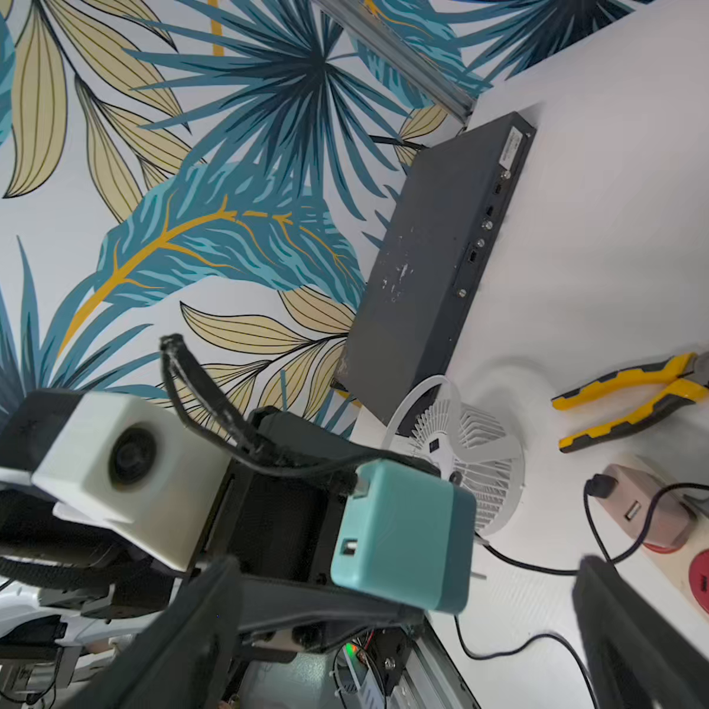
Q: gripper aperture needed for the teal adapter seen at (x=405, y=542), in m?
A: ~0.048 m
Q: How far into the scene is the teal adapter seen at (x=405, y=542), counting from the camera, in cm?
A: ~13.4 cm
